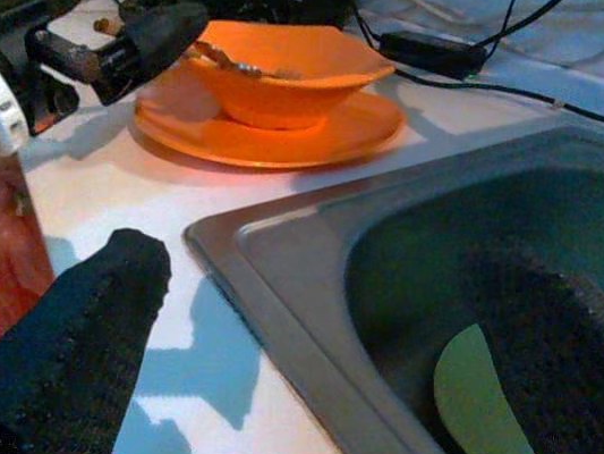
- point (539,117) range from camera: 0.471m
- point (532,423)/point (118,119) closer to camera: Point (532,423)
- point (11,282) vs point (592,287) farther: Point (11,282)
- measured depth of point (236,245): 0.248m
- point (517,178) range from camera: 0.376m
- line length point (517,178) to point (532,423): 0.332m
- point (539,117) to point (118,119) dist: 0.414m
